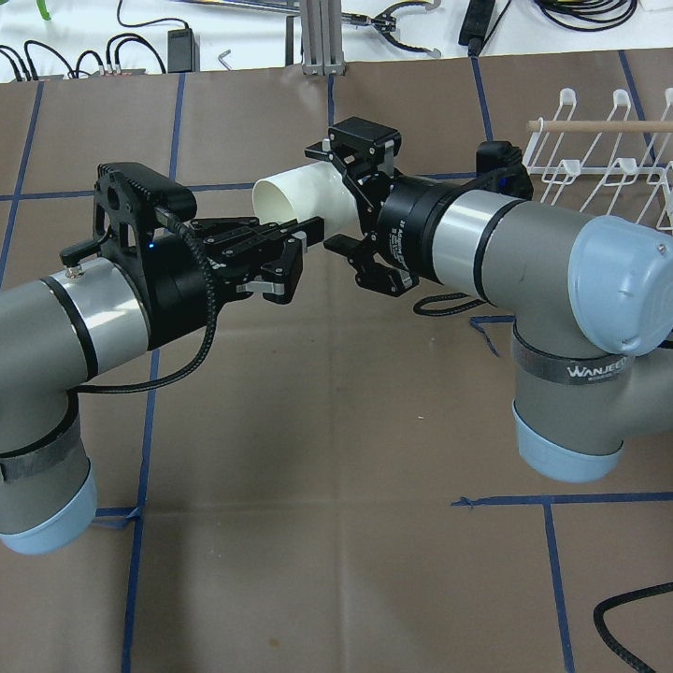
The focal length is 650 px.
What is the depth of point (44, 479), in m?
0.441
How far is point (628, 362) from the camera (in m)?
0.427
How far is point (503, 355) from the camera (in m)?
0.856
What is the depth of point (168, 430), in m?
0.837
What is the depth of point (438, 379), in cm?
84.2
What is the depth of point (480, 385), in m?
0.838
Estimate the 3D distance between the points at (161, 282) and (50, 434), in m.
0.124
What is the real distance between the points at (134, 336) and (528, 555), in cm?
53.9
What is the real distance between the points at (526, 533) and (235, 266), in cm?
49.8
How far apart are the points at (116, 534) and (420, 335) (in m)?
0.457
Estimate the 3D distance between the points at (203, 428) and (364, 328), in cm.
24.9
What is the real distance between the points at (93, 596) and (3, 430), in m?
0.437
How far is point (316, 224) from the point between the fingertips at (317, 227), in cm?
1.1
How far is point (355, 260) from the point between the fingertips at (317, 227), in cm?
5.0
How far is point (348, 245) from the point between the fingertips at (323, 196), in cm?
5.1
